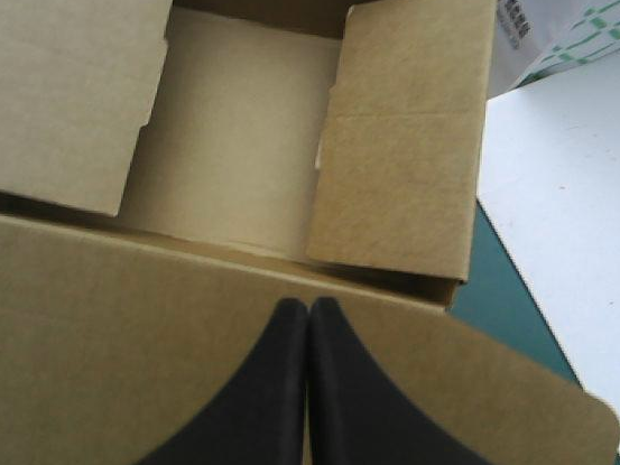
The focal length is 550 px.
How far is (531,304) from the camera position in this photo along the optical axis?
40.3 centimetres

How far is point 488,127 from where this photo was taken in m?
0.487

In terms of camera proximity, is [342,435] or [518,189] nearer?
[342,435]

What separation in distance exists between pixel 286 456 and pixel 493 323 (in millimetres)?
359

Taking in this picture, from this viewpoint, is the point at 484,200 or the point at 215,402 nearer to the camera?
the point at 215,402

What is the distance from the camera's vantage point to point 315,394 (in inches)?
3.95

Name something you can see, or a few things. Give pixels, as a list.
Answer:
- brown box [246, 174]

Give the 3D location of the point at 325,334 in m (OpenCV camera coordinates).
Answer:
(0.003, 0.018, 0.101)

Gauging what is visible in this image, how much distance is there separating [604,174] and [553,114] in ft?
0.216

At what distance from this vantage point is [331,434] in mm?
74

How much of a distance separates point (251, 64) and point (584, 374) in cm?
35.0

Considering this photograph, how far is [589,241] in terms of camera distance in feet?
1.532

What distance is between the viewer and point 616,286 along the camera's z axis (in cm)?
46.0

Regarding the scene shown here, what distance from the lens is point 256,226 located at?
0.374m

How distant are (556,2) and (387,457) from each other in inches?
16.95

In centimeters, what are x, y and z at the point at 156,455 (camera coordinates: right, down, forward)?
(-1.8, 2.6, 6.7)

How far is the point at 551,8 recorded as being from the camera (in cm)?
41.7

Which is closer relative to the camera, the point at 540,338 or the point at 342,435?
the point at 342,435
